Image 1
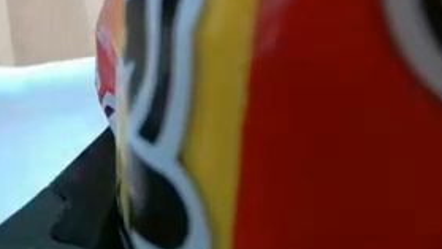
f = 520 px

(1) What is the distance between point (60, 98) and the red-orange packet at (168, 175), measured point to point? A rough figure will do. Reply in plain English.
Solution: Roughly 19 cm in a straight line.
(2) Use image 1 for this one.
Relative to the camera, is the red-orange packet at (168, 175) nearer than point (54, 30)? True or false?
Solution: True.
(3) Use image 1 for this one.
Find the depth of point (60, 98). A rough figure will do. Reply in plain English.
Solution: It's roughly 24 cm from the lens.
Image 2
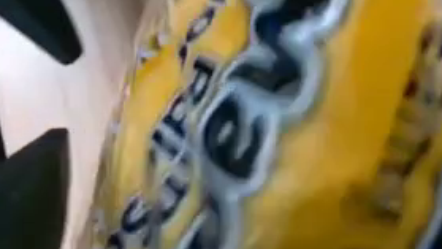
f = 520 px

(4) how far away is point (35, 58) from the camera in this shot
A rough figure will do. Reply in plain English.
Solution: Maybe 19 cm.
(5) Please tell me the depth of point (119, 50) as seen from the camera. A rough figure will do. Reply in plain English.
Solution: Approximately 16 cm.
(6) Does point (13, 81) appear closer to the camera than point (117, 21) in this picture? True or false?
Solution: False.
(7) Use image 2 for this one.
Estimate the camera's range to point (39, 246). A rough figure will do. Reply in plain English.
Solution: Depth: 8 cm.
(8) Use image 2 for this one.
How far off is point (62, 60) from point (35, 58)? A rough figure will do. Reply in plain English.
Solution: approx 5 cm
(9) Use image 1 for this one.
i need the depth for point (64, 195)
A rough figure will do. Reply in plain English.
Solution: Close to 7 cm.
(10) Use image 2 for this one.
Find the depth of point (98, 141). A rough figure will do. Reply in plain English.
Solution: The camera is 17 cm from point (98, 141).
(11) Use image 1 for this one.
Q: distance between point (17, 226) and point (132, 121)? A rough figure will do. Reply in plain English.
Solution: Around 2 cm, point to point.
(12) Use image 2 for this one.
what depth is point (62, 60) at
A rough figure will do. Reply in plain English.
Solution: Close to 14 cm.
